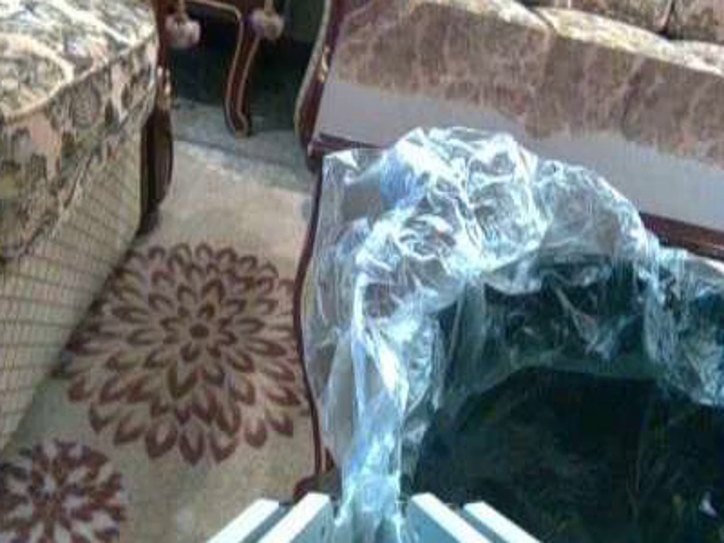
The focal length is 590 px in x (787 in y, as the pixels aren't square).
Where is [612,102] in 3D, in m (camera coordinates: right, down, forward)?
(0.417, -0.212, 1.004)

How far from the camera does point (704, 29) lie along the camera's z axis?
2225 mm

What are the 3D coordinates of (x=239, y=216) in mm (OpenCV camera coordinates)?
(-333, -114, 1572)

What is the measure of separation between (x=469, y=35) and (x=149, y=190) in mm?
756

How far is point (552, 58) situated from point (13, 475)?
1.10 metres

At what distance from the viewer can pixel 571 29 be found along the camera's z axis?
1.80 m

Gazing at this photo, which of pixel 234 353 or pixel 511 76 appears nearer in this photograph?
pixel 511 76

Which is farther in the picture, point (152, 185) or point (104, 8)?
point (152, 185)

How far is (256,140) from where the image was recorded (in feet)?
6.46

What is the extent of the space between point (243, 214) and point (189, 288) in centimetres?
33.6

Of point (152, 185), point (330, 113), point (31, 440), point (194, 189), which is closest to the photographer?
point (330, 113)

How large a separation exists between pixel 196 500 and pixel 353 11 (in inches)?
28.45

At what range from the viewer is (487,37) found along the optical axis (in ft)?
3.90

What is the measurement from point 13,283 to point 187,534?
1.219 ft

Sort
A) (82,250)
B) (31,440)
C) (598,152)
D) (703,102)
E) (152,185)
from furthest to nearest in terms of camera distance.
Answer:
(152,185) → (703,102) → (82,250) → (31,440) → (598,152)

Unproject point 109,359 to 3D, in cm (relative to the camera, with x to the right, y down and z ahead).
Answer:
(-48.2, 12.4, 108.4)

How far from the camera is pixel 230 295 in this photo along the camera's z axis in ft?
4.31

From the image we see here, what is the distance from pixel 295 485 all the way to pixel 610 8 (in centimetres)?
189.2

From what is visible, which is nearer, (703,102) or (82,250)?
(82,250)

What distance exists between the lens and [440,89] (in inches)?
33.86

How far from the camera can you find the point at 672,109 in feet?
3.47

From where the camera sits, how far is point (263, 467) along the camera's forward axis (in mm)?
988

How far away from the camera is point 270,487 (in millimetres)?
962
